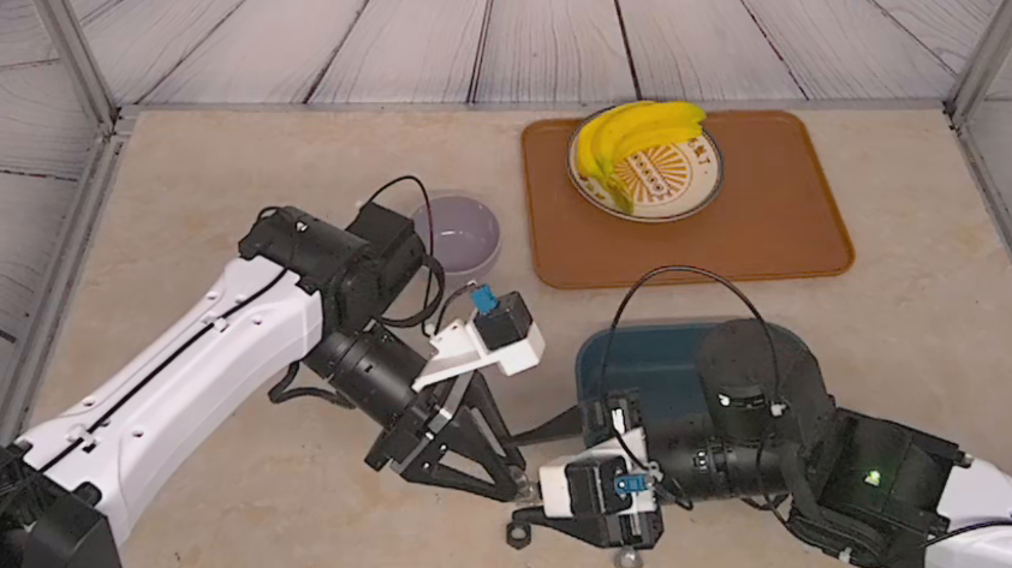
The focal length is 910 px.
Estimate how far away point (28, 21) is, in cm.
110.2
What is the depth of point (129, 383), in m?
0.487
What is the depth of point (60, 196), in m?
1.171
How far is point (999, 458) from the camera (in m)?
0.918
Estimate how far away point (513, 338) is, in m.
0.617
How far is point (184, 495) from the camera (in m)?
0.893
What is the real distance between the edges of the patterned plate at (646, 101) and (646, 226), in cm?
15.9
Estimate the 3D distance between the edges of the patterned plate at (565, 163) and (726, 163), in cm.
20.5
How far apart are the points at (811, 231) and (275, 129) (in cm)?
70.5
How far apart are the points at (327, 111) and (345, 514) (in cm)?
56.4
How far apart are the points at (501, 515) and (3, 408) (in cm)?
56.7
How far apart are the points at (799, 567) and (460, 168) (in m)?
0.594
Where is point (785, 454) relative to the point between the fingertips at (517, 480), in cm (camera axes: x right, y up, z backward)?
15.7, 5.3, 11.1
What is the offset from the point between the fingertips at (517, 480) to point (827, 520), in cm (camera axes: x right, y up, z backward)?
18.0, 1.7, 11.9
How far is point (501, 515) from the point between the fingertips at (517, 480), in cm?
24.7
